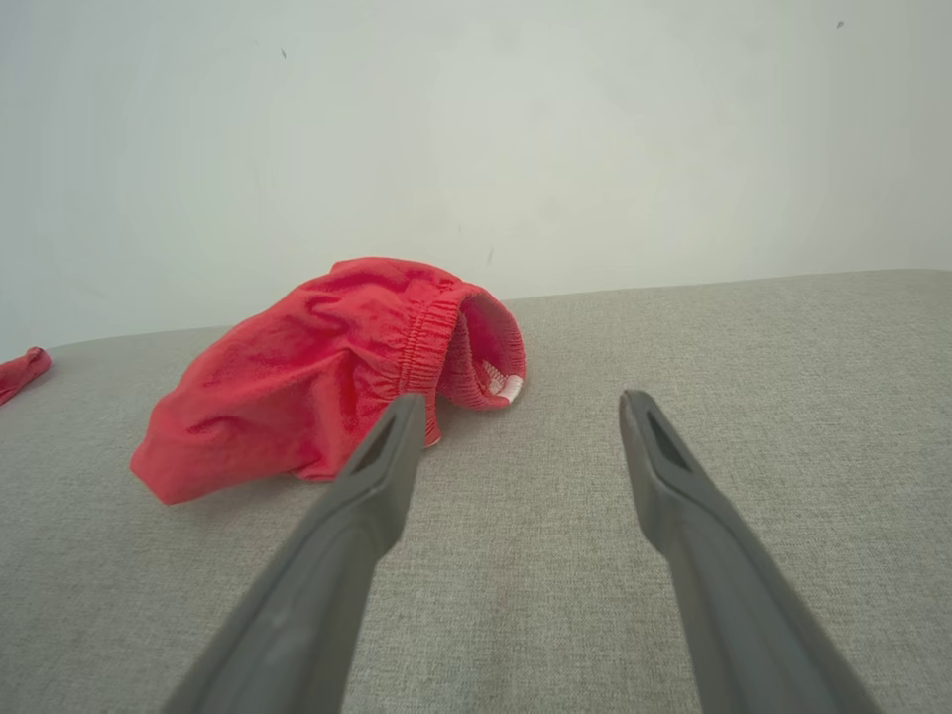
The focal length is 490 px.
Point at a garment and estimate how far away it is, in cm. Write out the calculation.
Location: (386, 330)
Opposite edges: (145, 436), (506, 312)
Apparent size = sqrt((506 - 145)^2 + (436 - 312)^2) = 382 px
Physical size ≈ 18.5 cm
Distance = focal length * physical size / apparent size = 490 * 18.5 / 382 = 23.7 cm
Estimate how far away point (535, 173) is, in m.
0.563
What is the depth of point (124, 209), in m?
0.623
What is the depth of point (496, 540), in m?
0.216
